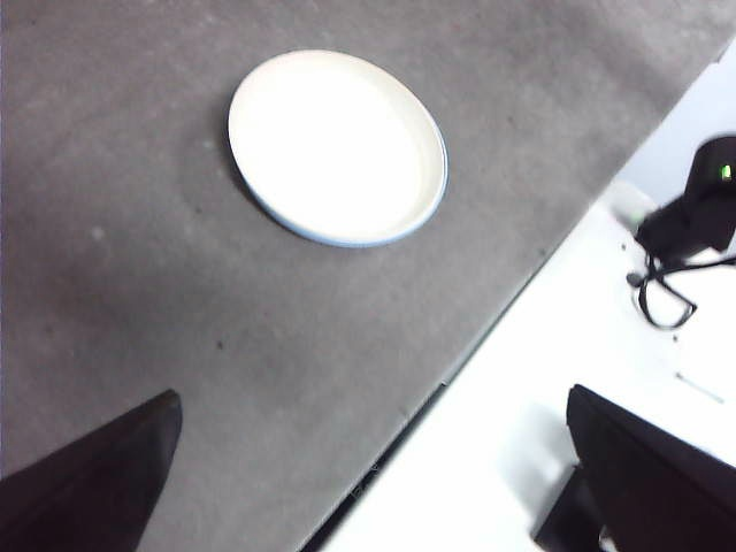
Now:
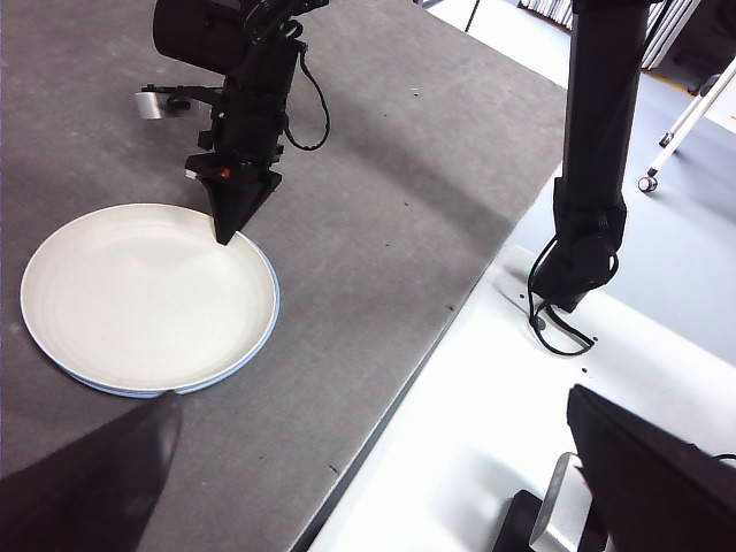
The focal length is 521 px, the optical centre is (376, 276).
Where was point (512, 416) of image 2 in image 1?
[589, 380]
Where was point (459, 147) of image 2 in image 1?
[582, 49]
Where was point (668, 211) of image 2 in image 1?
out of view
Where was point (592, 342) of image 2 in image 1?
[691, 308]
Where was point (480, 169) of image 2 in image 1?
[601, 80]
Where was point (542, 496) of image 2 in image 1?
hidden
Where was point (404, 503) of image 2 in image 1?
[467, 454]
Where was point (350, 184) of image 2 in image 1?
[450, 90]
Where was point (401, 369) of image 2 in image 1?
[481, 317]
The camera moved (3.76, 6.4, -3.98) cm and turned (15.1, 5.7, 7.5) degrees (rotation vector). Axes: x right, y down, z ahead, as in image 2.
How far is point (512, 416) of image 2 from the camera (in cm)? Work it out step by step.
Match in image 1: (589, 380)
Lens distortion: small
With the camera's turn undone = (589, 380) rotated by (-15.1, -5.7, -7.5) degrees = (567, 499)
Disparity in y = 499 − 416 = 83 px
Pixels from centre = 499 − 276 = 223 px
Depth = (focal length × move down − pixels from centre × move ahead) ÷ disparity = (521 × 6.4 − 223 × (-3.98)) ÷ 83 = (3334.4 − (-887.54)) ÷ 83 = 4221.94 ÷ 83 = 50.9 cm
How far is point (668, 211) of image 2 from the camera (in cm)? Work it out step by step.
Match in image 1: out of view, so can't triangulate
Depth ≈ 224.9 cm
